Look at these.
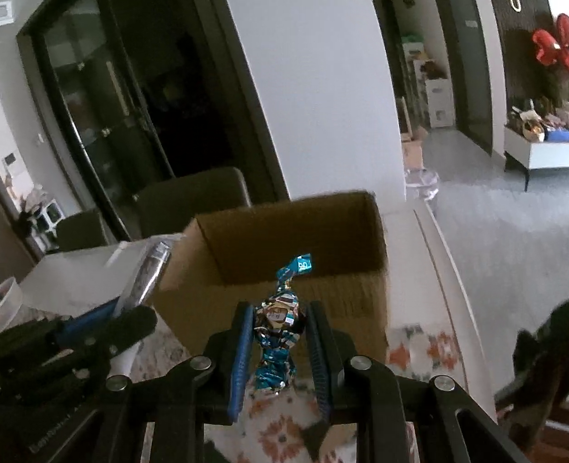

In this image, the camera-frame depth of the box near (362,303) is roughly 204 millimetres.
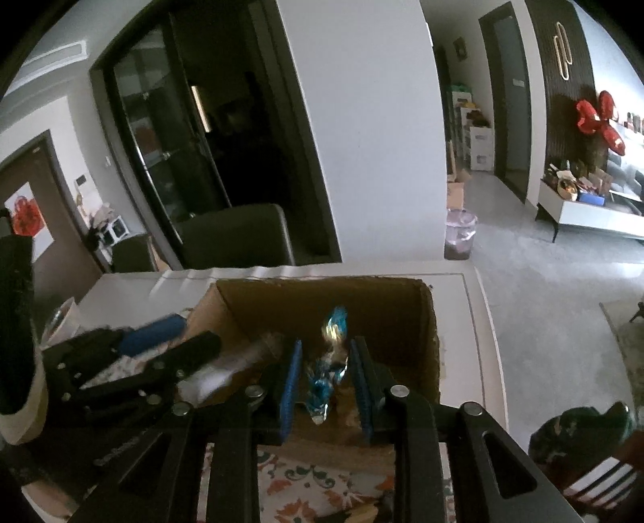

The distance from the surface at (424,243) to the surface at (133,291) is 1350 millimetres.
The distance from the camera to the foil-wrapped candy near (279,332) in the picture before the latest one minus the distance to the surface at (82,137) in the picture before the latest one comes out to -1397 millimetres.
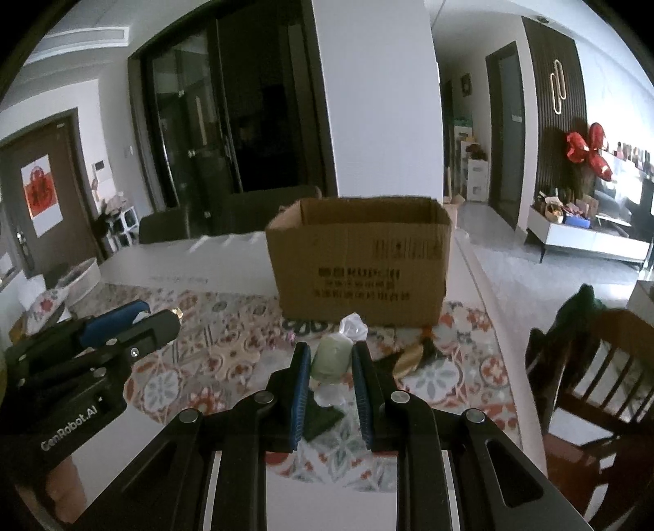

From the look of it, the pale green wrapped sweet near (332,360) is 120 millimetres from the camera.
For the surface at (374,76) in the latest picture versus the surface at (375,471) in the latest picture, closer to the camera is the surface at (375,471) in the latest picture.
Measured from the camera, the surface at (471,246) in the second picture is 1376 millimetres away.
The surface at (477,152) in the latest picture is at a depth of 2747 millimetres.
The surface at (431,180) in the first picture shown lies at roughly 1456 millimetres from the camera.
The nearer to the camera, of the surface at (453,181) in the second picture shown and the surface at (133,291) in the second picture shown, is the surface at (133,291) in the second picture shown.
